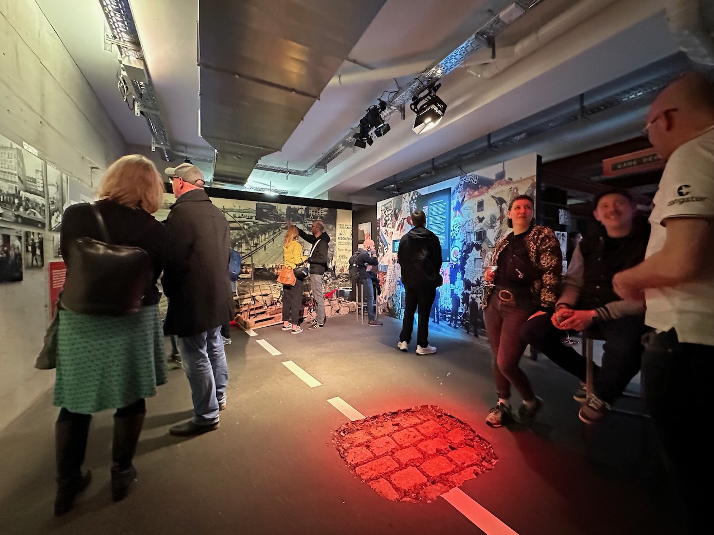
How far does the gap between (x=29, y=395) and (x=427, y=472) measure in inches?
115

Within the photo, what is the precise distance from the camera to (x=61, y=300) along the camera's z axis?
4.18 ft

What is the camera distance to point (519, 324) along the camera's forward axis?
1.90 meters

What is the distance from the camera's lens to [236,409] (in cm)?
231

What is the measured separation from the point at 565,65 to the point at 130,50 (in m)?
3.83

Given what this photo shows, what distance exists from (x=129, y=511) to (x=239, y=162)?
4.31 m

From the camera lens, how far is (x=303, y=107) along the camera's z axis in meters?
2.96

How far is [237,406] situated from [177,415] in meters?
0.41

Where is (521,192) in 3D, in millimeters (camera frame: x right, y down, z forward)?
(1963, -899, 3588)

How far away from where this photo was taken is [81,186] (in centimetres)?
313

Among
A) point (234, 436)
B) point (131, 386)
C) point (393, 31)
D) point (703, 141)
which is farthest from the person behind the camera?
point (393, 31)

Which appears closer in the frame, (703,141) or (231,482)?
(703,141)

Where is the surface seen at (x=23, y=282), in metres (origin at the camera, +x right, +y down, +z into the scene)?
(-2.36, 0.10, 2.13)

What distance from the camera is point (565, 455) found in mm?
1774

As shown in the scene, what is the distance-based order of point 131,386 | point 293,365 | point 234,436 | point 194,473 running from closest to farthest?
point 131,386
point 194,473
point 234,436
point 293,365

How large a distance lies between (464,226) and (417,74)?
82.5 inches

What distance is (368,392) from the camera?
262 centimetres

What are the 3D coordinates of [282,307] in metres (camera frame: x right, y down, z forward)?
(-1.29, 0.70, 5.25)

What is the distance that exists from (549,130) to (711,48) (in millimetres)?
2328

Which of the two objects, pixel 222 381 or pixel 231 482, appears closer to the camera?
pixel 231 482

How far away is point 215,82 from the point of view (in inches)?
99.4

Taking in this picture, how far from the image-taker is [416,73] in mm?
3218

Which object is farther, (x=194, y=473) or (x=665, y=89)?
(x=194, y=473)
